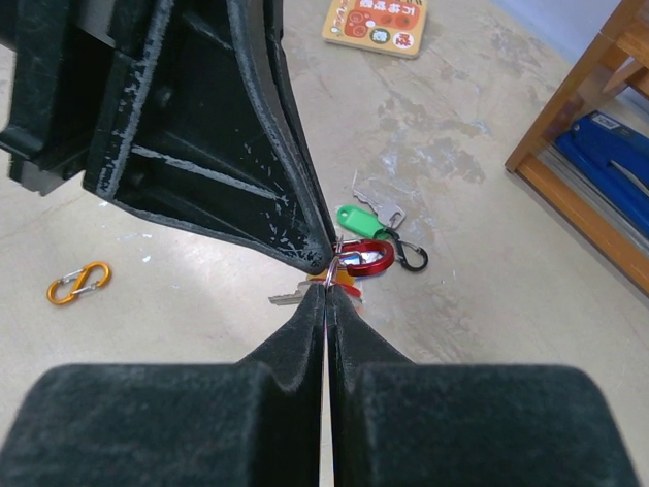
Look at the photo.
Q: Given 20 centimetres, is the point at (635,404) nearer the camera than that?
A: no
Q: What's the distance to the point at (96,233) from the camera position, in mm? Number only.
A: 357
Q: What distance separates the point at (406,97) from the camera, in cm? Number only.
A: 41.6
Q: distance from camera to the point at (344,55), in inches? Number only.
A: 17.2
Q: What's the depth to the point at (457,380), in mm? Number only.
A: 33
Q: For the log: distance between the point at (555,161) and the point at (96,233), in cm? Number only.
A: 42.6
